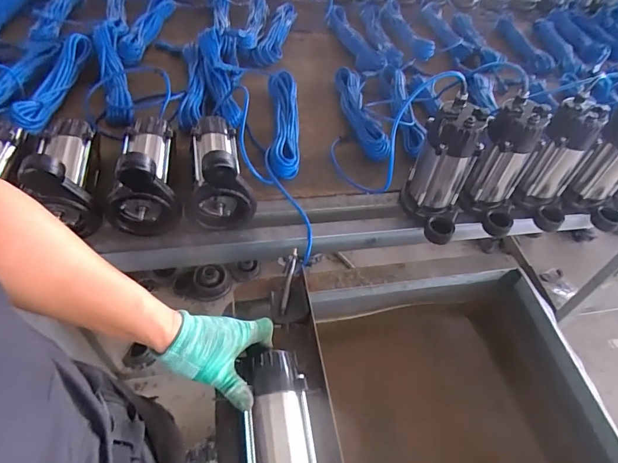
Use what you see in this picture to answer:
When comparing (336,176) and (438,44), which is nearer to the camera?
(336,176)

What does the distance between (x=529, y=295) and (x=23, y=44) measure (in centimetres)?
131.6

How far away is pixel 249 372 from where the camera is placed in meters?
0.53

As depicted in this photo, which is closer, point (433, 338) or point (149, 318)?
point (149, 318)

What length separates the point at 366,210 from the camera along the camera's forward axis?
2.746 ft

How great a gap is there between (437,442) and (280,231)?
1.608ft

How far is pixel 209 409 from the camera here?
1393 mm

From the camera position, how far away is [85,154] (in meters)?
0.78

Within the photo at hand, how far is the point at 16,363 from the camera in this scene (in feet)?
0.90

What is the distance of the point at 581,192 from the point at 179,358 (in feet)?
2.86

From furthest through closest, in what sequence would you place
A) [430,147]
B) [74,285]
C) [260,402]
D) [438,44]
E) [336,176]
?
[438,44] > [336,176] > [430,147] > [260,402] > [74,285]

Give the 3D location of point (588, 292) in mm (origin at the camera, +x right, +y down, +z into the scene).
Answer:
(843, 183, 1177)

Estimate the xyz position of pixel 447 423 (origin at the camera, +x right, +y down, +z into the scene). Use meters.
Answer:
(0.265, 0.366, 0.760)

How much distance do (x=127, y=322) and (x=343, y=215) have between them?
1.554 feet

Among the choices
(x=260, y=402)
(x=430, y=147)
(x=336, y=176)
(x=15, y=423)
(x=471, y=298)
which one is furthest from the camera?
(x=336, y=176)

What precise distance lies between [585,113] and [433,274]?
411 millimetres

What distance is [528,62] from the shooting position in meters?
1.23

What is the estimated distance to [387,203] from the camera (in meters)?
0.86

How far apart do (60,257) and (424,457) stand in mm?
674

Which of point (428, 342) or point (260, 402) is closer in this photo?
point (260, 402)

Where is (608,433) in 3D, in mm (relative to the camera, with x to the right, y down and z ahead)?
(464, 313, 603)

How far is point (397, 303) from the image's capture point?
79.5 centimetres

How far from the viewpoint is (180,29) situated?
1293 mm
